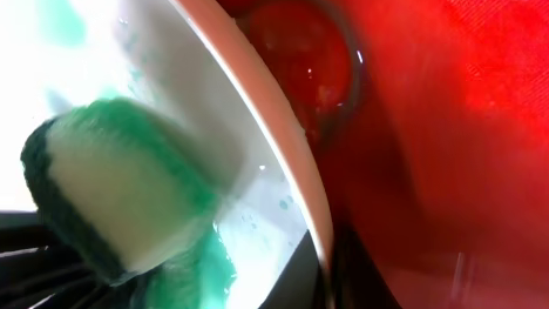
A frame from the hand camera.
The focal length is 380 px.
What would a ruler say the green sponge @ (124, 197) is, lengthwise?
4.8 centimeters
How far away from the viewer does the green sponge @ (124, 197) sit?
9.6 centimeters
